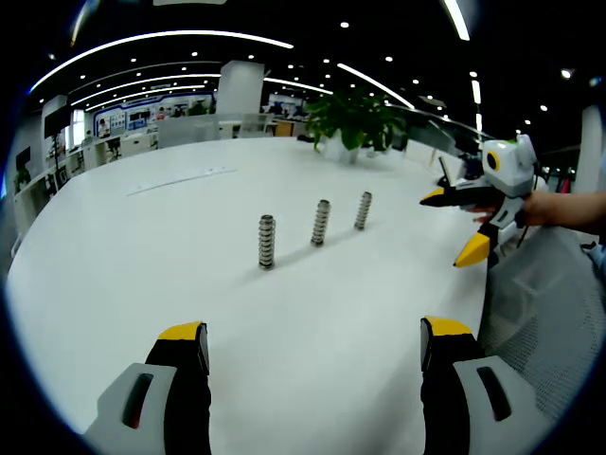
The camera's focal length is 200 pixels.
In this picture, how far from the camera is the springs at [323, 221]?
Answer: It's roughly 234 millimetres from the lens.
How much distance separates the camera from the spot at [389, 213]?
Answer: Roughly 377 millimetres from the viewpoint.
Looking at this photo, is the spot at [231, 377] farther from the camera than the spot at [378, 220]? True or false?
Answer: False.
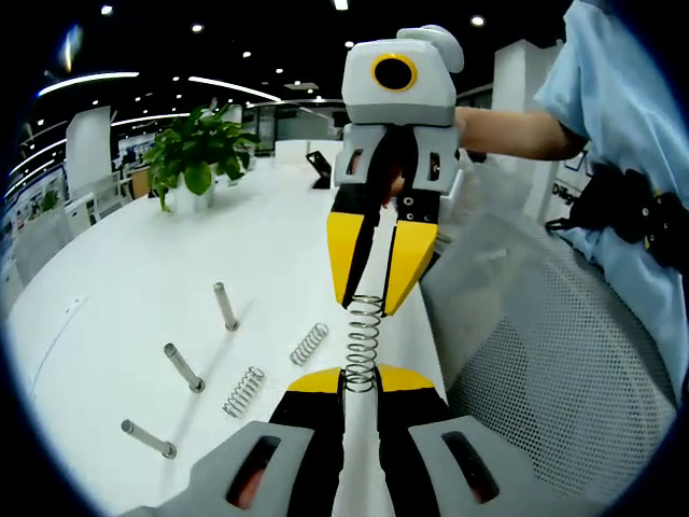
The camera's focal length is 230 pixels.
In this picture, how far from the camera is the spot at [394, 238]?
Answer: It's roughly 111 millimetres from the lens.
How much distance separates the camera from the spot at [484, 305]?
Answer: Roughly 238 millimetres from the viewpoint.
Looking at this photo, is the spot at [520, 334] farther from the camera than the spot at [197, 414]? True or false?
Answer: True.
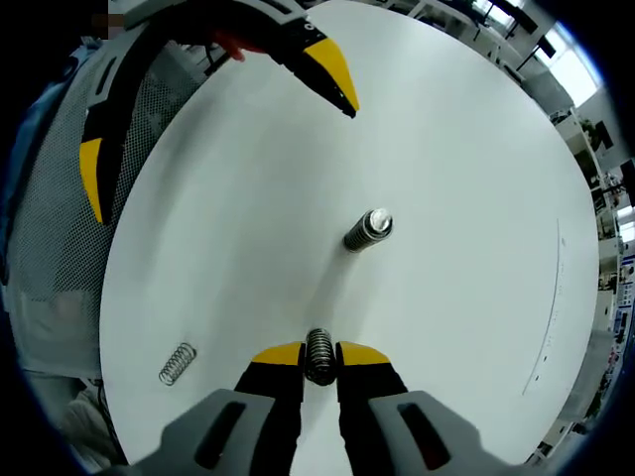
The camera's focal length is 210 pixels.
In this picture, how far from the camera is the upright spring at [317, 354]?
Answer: It's roughly 97 millimetres from the lens.
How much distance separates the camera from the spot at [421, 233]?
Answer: Roughly 154 millimetres from the viewpoint.
